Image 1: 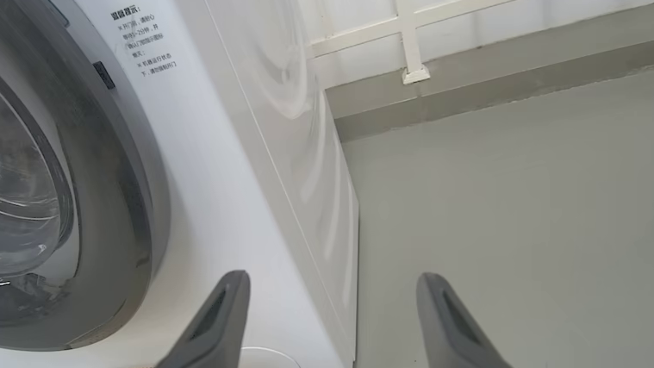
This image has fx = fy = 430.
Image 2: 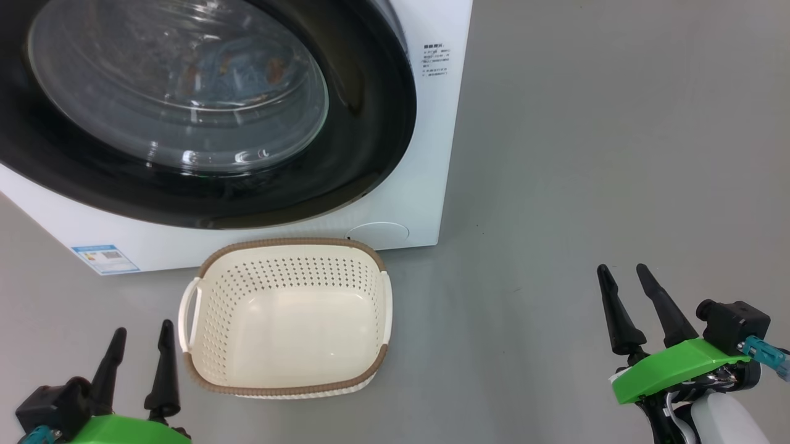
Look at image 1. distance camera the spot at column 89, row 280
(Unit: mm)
Around 371 millimeters
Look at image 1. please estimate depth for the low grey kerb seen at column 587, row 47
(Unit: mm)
Around 957 millimeters
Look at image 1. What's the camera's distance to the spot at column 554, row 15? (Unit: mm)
Around 1071 millimeters
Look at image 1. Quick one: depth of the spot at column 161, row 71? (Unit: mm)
Around 311 millimeters
